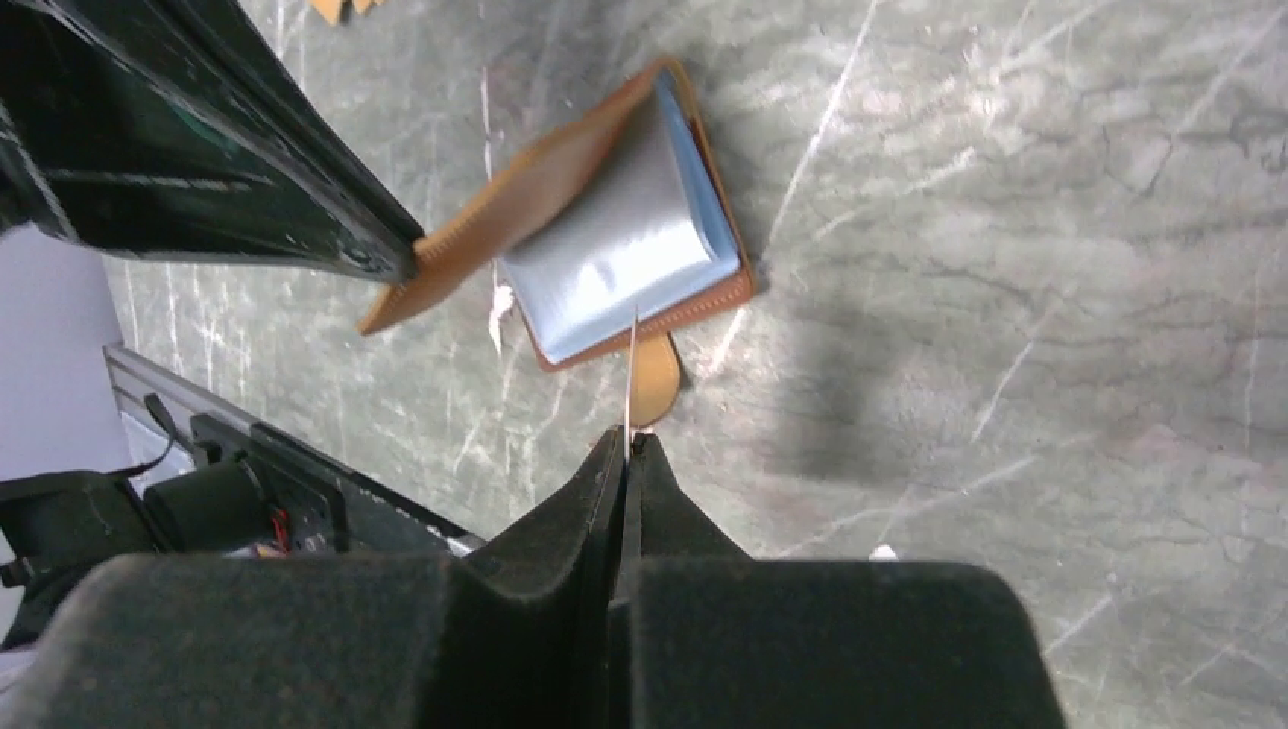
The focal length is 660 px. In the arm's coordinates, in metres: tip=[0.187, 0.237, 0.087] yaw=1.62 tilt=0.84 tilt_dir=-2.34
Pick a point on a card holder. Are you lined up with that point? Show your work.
Card holder: pixel (529, 193)
Where the gripper would land if lowered straight down: (785, 363)
Error right in the picture ≈ -0.050 m
Error up in the picture ≈ 0.054 m
Picture right, in the arm's axes = (cos(yaw), sin(yaw)) = (cos(1.62), sin(1.62)) = (-0.049, 0.999)
Picture up, in the arm's axes = (-sin(yaw), cos(yaw)) = (-0.999, -0.049)
Move = error right · picture right + error up · picture up = -0.050 · (-0.049, 0.999) + 0.054 · (-0.999, -0.049) = (-0.051, -0.053) m
New position = tip + move = (0.187, 0.237) + (-0.051, -0.053) = (0.136, 0.184) m
Distance to move = √((-0.051)² + (-0.053)²) = 0.074 m
Lined up (within 0.02 m)? 0.074 ≥ 0.02, so no
